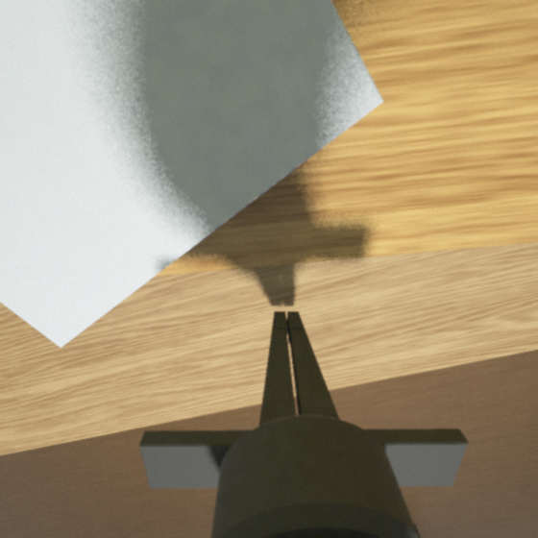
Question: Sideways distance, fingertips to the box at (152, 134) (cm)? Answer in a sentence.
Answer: It comes to 6.1 cm to the left.

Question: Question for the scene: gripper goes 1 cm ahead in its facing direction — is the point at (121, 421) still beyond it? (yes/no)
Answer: Yes

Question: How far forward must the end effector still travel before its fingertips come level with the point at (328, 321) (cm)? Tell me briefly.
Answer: Approximately 1.5 cm.

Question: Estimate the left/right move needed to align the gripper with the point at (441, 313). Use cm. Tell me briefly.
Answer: Probably 10.7 cm to the right.

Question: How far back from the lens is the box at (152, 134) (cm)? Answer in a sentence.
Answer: That's 12.7 cm.

